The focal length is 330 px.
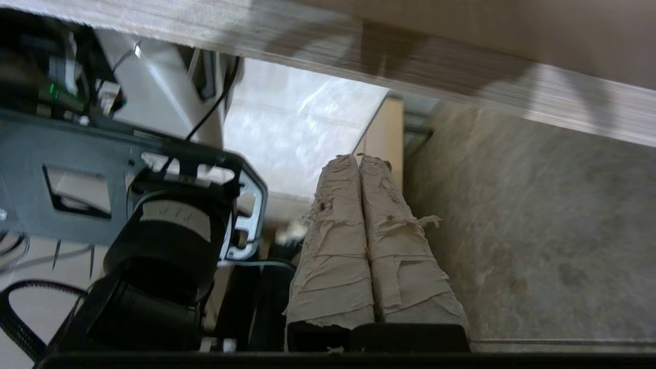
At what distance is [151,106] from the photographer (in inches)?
19.72

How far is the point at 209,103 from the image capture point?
0.534 m

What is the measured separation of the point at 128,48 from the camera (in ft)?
1.341

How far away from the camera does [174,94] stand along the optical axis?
0.483m
